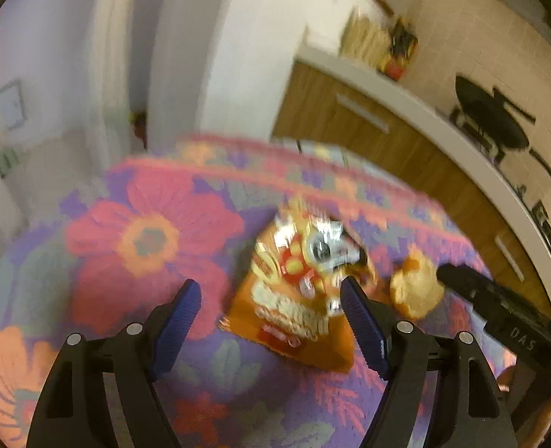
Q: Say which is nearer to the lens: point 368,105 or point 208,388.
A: point 208,388
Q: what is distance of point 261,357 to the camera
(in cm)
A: about 11.2 centimetres
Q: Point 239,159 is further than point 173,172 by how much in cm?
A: about 3.5 centimetres
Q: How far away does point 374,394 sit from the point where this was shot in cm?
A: about 10.9 centimetres
